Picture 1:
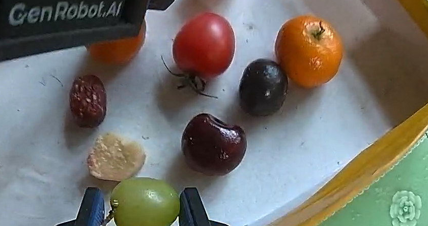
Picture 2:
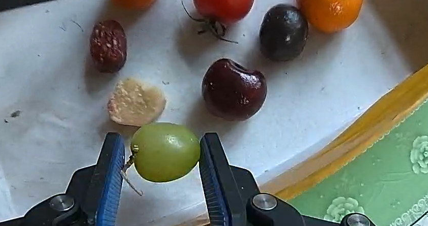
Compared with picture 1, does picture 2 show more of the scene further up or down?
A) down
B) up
A
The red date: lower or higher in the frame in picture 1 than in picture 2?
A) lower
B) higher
A
